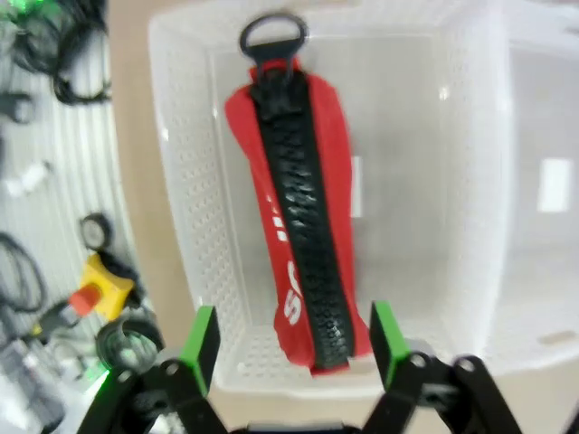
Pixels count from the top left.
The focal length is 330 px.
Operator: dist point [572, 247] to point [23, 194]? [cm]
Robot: around 75.9cm
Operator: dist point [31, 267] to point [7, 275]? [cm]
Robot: around 11.4cm
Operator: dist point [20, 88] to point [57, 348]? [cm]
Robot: around 52.1cm
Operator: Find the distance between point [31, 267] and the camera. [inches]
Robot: around 20.0in
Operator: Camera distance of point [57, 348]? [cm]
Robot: around 53.8cm
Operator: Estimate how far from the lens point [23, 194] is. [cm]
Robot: around 42.1cm
